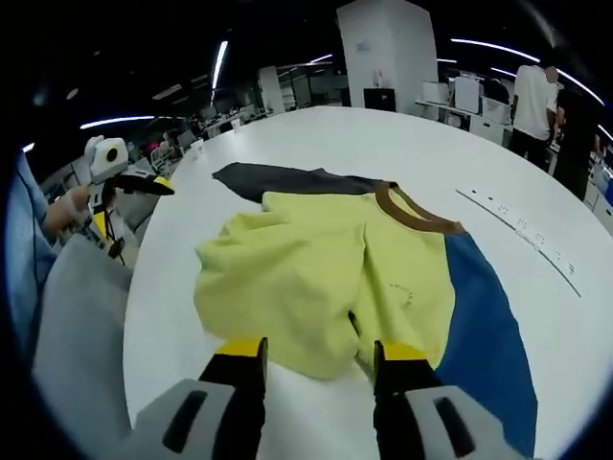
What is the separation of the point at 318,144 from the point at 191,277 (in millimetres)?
470

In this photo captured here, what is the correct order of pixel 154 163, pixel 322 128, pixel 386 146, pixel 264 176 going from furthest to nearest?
pixel 154 163
pixel 322 128
pixel 386 146
pixel 264 176

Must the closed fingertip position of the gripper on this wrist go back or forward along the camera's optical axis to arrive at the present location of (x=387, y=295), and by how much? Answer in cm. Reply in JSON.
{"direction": "forward", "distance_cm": 2.4}

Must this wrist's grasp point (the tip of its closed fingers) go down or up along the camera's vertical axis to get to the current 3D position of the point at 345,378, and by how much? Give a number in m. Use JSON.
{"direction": "down", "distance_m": 0.041}

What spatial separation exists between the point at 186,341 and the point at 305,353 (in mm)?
129

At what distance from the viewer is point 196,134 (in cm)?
393.3

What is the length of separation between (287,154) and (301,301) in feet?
1.467

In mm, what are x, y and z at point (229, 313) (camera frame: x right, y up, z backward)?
(-75, -60, -155)

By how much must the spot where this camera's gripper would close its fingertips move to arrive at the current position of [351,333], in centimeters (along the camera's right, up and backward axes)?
(1.2, -0.6, 0.0)

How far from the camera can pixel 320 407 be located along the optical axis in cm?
10.8

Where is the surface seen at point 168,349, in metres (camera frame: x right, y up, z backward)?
(-0.158, -0.111, -0.149)

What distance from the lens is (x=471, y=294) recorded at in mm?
138

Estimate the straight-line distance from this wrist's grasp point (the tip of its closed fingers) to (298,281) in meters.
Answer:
0.040

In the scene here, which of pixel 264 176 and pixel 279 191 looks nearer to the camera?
pixel 279 191

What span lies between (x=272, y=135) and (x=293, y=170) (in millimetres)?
466

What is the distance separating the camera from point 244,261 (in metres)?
0.153

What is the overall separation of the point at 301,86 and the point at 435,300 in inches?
220.94

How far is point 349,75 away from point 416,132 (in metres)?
2.701

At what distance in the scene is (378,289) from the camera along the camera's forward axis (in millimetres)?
159

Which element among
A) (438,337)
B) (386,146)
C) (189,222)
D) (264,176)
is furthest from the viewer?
(386,146)

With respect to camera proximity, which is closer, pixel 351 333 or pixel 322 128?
pixel 351 333

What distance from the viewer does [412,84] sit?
67.97 inches

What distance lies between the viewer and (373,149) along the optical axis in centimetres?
43.5

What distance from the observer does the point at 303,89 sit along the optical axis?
401.3 cm

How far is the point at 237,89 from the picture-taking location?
12.670 ft

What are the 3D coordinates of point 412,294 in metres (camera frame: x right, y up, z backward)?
(0.079, -0.042, -0.151)

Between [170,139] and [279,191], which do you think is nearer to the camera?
[279,191]
